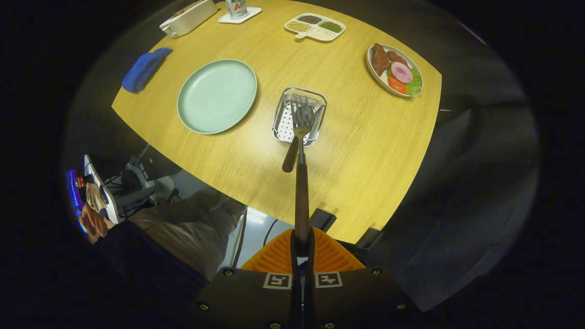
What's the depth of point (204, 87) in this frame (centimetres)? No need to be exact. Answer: approx. 33 cm
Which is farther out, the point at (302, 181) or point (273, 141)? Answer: point (273, 141)
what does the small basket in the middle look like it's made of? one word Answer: metal
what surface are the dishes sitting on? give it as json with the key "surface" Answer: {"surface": "wooden table"}
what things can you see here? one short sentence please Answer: there's a round plate, a small basket with utensils, a bowl of food, a divided dish, a blue item and a white container.
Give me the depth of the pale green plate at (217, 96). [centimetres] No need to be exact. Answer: approx. 34 cm
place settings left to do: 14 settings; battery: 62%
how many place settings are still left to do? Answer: 14 settings left
